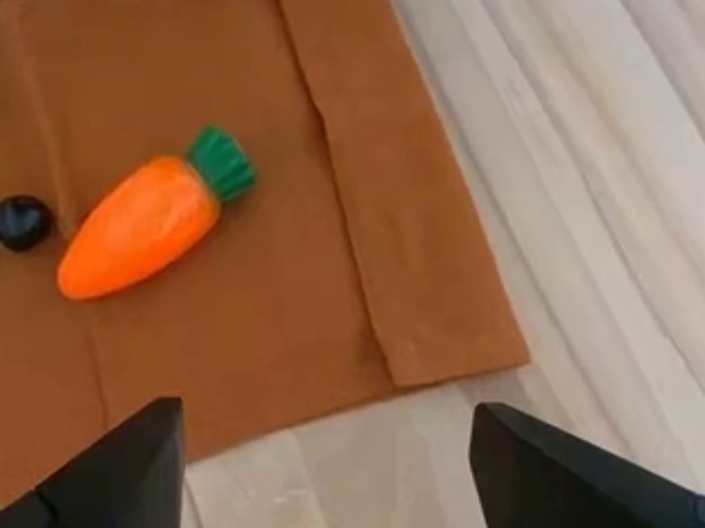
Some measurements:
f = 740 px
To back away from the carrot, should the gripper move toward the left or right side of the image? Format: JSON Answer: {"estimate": "right"}
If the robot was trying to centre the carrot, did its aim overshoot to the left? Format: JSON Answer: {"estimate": "no"}
